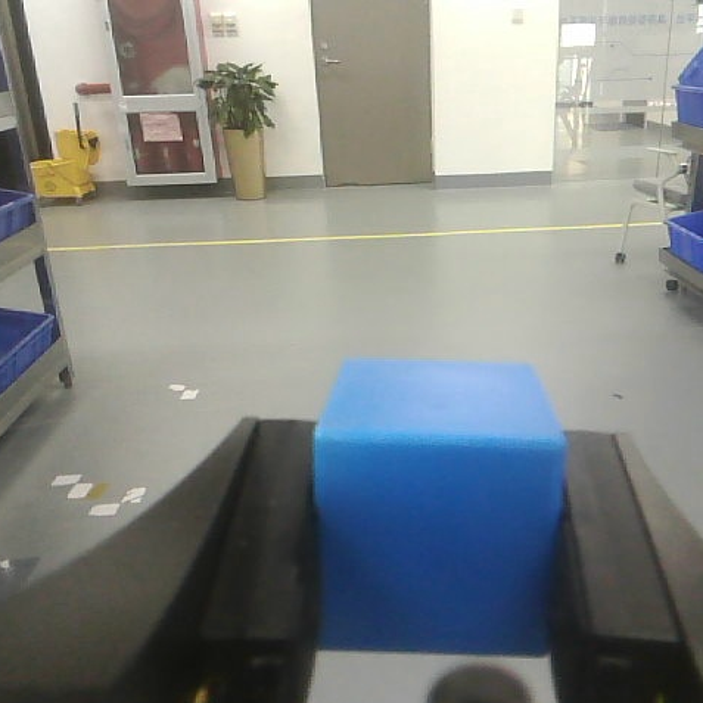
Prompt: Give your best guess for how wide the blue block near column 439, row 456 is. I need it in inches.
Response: Something like 1.2 in.

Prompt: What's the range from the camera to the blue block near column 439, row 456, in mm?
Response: Depth: 92 mm.

